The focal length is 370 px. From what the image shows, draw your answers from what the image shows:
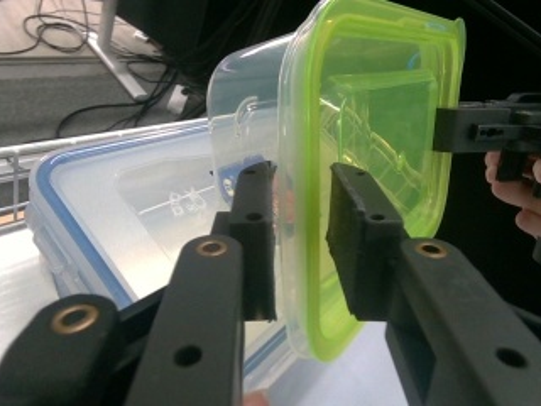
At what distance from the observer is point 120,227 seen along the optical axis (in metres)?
0.149

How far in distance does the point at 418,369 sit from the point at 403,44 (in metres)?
0.152

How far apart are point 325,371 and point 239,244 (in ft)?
1.424

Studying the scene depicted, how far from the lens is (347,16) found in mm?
108

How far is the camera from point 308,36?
100 mm

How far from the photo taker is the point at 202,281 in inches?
2.63

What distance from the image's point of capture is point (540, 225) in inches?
8.87

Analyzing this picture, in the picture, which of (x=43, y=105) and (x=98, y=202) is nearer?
(x=98, y=202)

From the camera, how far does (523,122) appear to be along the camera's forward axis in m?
0.187

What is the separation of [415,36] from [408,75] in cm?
1.9

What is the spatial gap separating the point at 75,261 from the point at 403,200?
0.168 metres

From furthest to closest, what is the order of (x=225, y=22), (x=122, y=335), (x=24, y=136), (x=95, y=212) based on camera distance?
(x=225, y=22) > (x=24, y=136) > (x=95, y=212) > (x=122, y=335)

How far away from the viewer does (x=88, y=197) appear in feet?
0.495

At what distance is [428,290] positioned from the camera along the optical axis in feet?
0.209

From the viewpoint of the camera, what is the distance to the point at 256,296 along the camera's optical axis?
8.5 centimetres

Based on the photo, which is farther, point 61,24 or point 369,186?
point 61,24

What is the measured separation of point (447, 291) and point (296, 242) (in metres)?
0.051

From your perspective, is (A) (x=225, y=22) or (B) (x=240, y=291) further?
(A) (x=225, y=22)

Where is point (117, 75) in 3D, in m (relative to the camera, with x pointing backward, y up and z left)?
(-1.644, 0.573, 0.686)

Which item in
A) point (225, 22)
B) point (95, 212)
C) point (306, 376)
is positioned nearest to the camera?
point (95, 212)

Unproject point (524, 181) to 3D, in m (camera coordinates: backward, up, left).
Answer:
(-0.222, 0.013, -0.157)

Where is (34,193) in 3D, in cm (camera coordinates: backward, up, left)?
(-14.3, 0.4, 9.2)

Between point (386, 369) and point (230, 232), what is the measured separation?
0.500m
